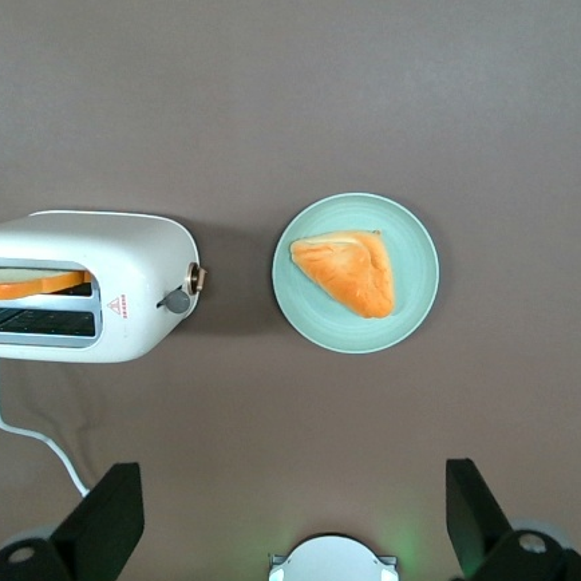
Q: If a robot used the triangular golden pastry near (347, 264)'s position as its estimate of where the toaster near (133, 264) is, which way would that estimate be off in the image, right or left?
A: right
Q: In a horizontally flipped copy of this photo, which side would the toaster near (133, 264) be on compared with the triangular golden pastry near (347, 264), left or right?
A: right
